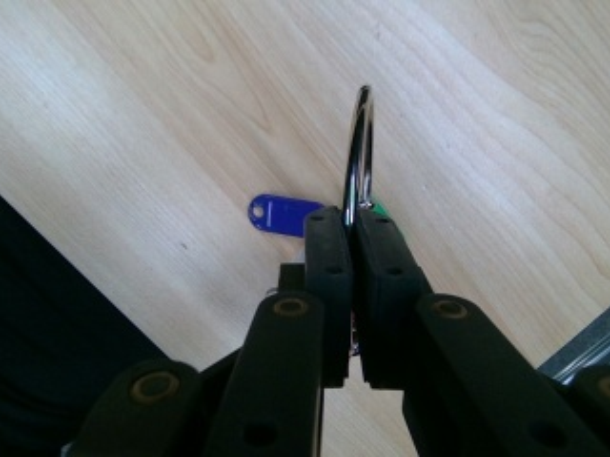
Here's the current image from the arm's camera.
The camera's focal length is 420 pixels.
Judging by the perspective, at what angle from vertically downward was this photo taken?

About 11 degrees.

